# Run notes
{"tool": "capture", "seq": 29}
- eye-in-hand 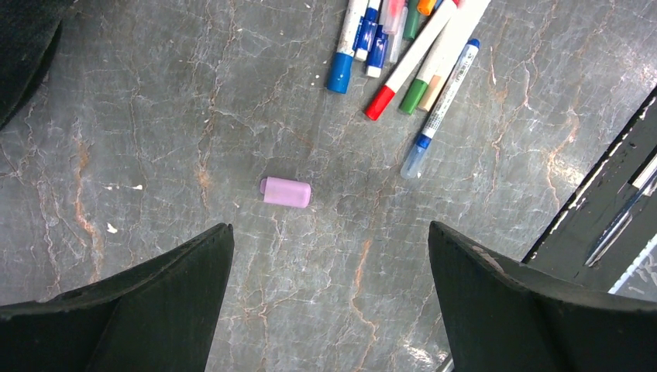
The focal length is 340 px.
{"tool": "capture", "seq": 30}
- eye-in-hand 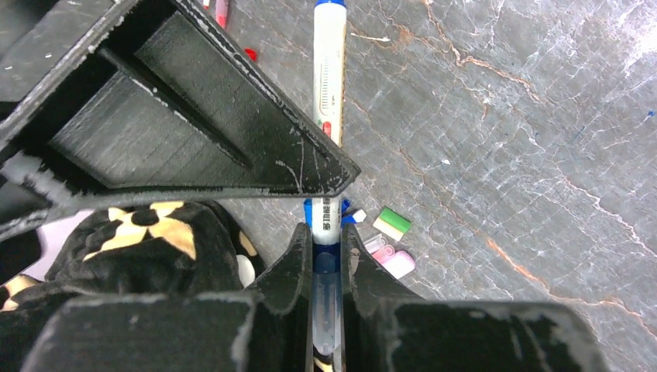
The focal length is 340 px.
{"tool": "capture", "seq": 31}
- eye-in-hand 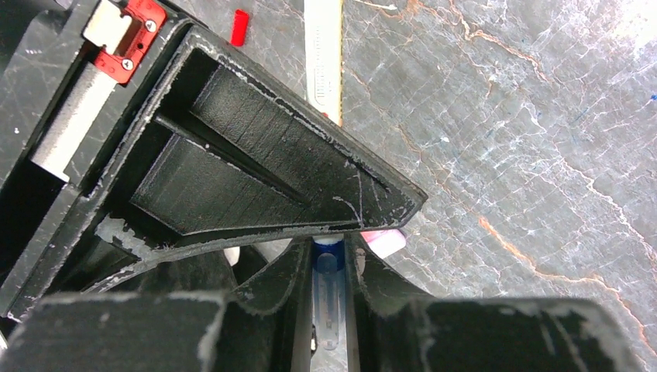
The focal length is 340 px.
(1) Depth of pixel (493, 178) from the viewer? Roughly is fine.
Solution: ~28 cm.
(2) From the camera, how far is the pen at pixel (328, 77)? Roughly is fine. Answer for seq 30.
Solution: ~11 cm.
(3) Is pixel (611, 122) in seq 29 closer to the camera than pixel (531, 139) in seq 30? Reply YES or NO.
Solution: NO.
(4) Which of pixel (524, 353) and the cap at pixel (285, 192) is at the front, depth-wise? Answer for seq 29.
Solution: Pixel (524, 353).
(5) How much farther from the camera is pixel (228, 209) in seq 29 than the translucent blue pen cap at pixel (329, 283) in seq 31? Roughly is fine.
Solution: 19 cm.
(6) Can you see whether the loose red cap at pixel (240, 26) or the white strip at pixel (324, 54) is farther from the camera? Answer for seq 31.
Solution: The loose red cap.
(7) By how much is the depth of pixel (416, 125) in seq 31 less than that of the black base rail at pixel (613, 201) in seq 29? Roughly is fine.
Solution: 8 cm.
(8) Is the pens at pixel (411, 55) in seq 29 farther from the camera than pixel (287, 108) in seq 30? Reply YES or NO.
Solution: YES.
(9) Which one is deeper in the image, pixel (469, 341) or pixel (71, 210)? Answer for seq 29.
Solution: Pixel (71, 210).
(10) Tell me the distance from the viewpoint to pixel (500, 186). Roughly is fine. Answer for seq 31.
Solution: ~28 cm.
